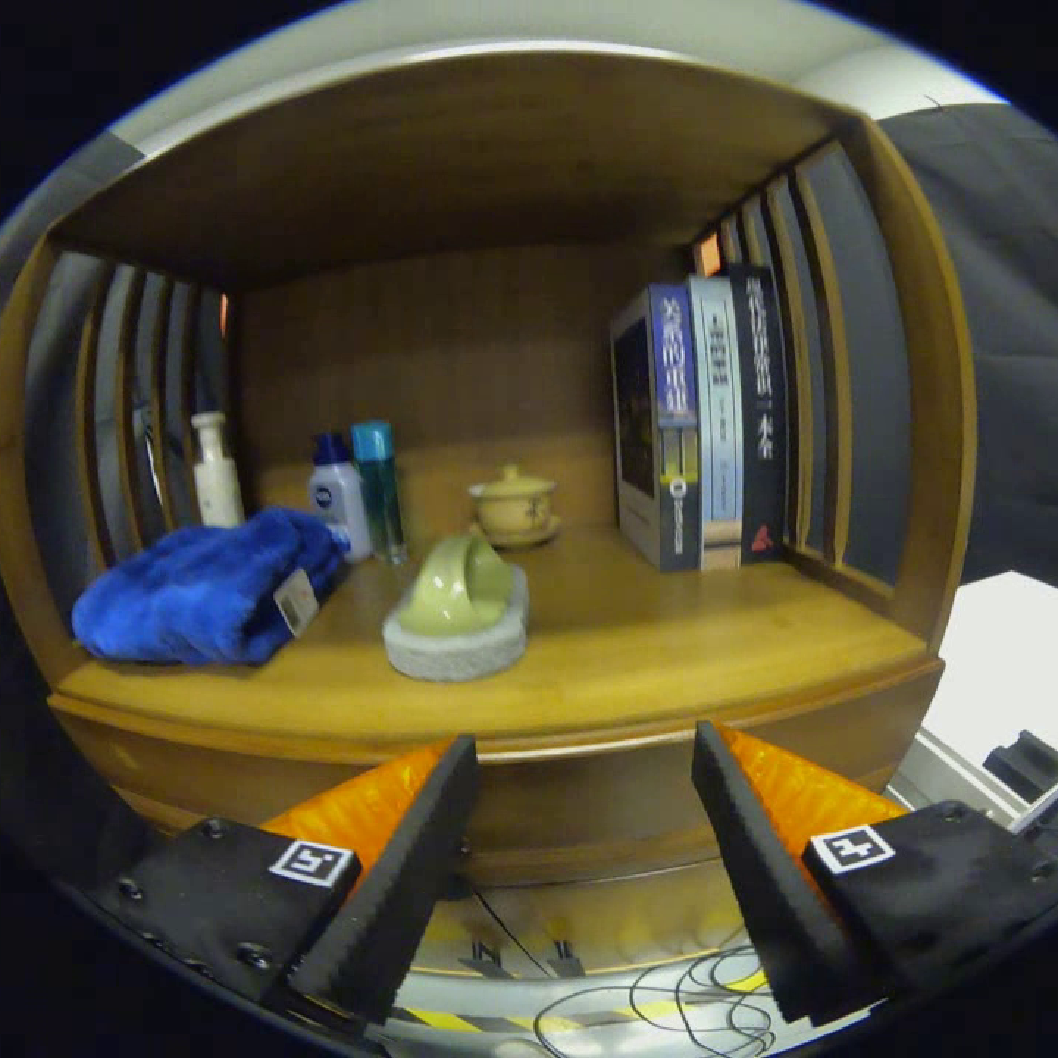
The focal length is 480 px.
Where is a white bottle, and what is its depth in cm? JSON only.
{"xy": [215, 470], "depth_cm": 35.9}
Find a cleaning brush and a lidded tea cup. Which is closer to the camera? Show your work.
Cleaning brush: at (463, 584), depth ~ 24.1 cm
Lidded tea cup: at (513, 509), depth ~ 42.8 cm
Depths: 24.1 < 42.8
Answer: cleaning brush
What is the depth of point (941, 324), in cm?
15.8
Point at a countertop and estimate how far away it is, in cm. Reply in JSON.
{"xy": [682, 647], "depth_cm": 24.3}
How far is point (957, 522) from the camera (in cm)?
18.0
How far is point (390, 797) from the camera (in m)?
0.100
